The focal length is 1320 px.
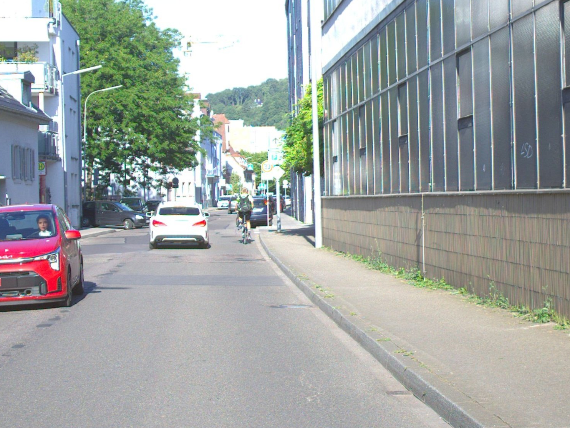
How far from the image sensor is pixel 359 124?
30.0 metres

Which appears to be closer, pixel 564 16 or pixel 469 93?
pixel 564 16

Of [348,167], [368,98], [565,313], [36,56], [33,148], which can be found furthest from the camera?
[36,56]

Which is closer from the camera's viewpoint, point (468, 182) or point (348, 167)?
point (468, 182)

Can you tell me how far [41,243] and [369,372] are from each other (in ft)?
26.9

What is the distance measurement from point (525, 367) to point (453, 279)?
8.04m

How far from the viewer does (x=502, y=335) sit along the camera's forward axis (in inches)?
506

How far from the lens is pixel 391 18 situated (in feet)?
81.0

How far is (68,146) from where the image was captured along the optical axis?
194 feet

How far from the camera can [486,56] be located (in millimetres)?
17072

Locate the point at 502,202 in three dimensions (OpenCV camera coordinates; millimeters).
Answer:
(2592, -135, 15704)

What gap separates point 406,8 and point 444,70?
3356 millimetres

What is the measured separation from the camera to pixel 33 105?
49.5 meters

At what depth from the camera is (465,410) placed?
343 inches

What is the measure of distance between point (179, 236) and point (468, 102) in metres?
21.2

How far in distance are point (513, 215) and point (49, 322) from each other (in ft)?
18.8

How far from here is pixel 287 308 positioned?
61.2ft

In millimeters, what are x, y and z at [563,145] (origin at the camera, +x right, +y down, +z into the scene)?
(2835, -693, 13390)

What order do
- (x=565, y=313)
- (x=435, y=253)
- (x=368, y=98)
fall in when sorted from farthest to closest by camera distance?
(x=368, y=98)
(x=435, y=253)
(x=565, y=313)

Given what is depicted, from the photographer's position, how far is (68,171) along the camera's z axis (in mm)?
59696

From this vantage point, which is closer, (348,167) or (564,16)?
(564,16)

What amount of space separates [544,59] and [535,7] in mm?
762

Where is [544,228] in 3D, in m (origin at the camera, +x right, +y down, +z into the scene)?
(2.73, 0.15, 13.91)
